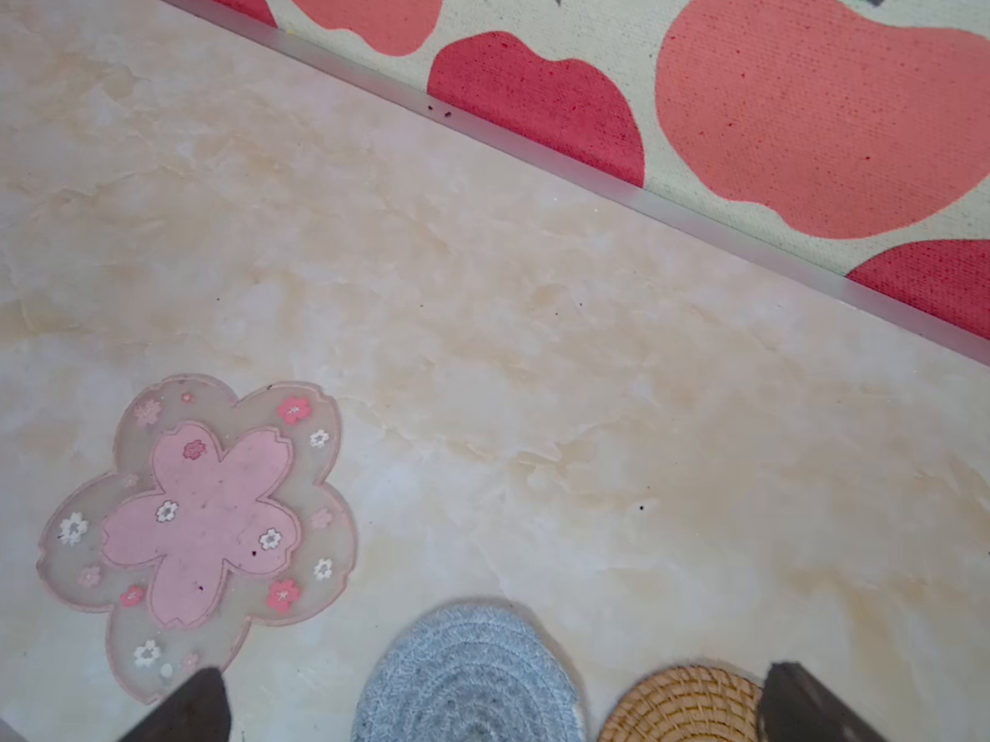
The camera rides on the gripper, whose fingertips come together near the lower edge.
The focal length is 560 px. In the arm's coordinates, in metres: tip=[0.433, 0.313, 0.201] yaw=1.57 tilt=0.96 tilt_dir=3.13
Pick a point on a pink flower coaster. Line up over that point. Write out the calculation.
Pink flower coaster: pixel (206, 540)
Where the gripper would land: (482, 696)
Offset right in the picture ≈ -0.140 m
Offset up in the picture ≈ 0.067 m
Picture right, in the arm's axes = (cos(yaw), sin(yaw)) = (cos(1.57), sin(1.57)) = (0.001, 1.000)
Picture up, in the arm's axes = (-sin(yaw), cos(yaw)) = (-1.000, 0.001)
Move = offset right × picture right + offset up × picture up = -0.140 × (0.001, 1.000) + 0.067 × (-1.000, 0.001) = (-0.067, -0.140) m
New position = tip + move = (0.433, 0.313) + (-0.067, -0.140) = (0.366, 0.173) m
Distance to move = √((-0.067)² + (-0.140)²) = 0.155 m
Lined up to begin with (within 0.02 m)? 0.155 ≥ 0.02, so no
